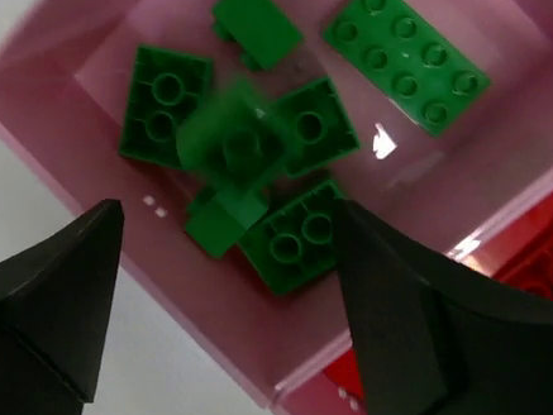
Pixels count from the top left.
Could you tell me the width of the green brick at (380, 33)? Around 31 mm
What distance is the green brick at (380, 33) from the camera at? Around 198 mm
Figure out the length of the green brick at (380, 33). Around 63 mm
